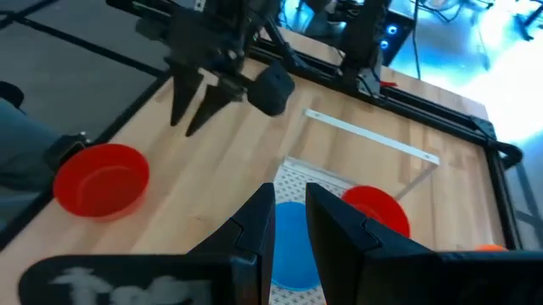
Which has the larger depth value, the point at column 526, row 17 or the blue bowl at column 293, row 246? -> the point at column 526, row 17
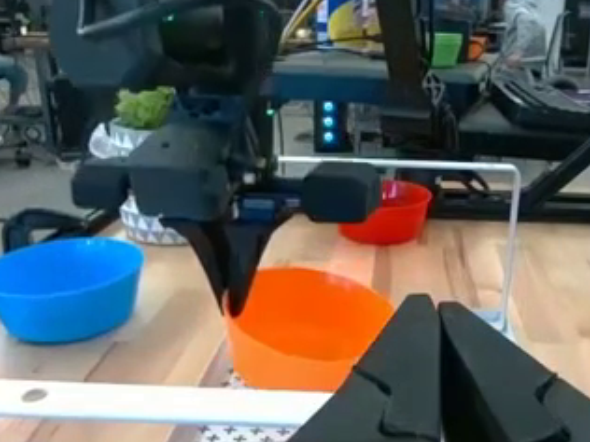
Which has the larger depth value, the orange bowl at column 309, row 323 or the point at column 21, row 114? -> the point at column 21, row 114
